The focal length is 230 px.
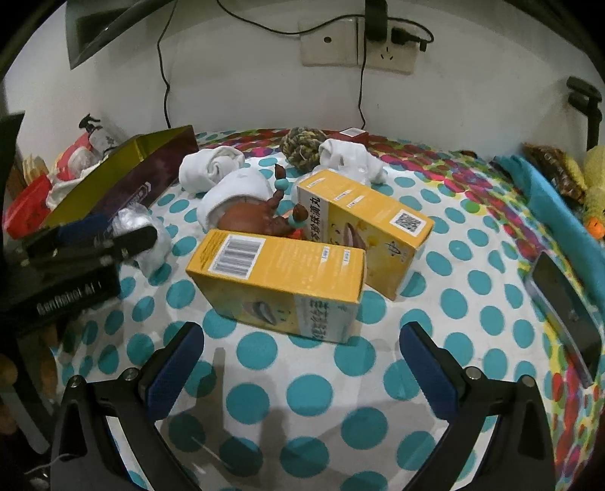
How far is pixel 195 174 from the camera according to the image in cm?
20.7

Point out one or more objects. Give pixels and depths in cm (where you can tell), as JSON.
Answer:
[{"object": "phone", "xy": [566, 298]}, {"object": "red bag", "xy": [26, 204]}, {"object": "blue cloth", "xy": [559, 211]}, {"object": "brown toy", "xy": [253, 219], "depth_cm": 15.2}]

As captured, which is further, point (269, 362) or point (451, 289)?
point (451, 289)

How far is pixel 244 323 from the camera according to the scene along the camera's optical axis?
0.14 meters

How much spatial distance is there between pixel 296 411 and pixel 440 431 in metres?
0.08

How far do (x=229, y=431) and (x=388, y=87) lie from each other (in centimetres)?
42.5

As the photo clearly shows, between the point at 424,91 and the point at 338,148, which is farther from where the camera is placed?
the point at 424,91

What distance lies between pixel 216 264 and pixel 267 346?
5.8cm

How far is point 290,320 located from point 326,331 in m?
0.02

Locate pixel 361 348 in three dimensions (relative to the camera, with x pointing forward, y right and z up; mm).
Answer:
(124, 35, -53)

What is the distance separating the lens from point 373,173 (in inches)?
8.14

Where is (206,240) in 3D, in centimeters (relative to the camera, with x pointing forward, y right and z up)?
(11.9, -5.1, 0.9)

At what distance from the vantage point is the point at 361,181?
18.4cm

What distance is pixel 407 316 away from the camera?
13.4cm

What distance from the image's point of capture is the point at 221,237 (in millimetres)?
119

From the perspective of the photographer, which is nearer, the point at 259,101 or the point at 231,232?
the point at 231,232

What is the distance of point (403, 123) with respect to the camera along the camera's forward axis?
0.995 ft

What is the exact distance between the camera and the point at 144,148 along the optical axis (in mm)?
320
